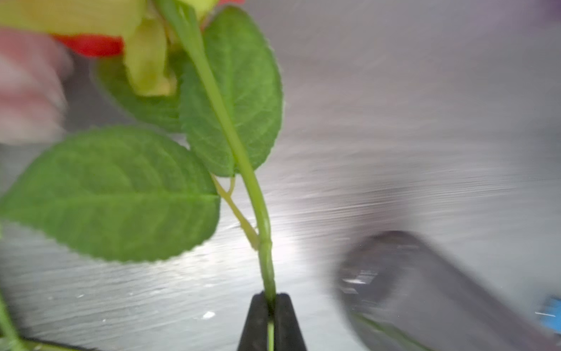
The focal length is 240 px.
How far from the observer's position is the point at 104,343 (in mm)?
152

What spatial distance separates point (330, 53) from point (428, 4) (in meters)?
0.10

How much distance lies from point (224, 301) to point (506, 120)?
0.33 m

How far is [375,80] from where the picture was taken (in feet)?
0.61

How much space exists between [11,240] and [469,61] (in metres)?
0.35

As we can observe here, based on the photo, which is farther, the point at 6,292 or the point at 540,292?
the point at 540,292

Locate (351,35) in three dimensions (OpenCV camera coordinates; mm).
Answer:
(50, -92, 170)

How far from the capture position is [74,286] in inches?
5.37

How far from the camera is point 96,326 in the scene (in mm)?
147

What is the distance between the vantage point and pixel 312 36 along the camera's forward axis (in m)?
0.16

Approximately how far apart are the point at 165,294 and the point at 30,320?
0.07m

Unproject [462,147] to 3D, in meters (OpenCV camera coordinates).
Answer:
(0.184, -0.026, 0.251)

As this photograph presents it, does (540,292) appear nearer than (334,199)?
No

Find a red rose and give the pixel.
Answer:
(225, 117)

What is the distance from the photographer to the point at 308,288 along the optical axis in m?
0.21

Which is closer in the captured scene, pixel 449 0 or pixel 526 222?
pixel 449 0

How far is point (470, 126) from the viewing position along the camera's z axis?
0.811ft

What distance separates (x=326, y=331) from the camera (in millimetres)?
237
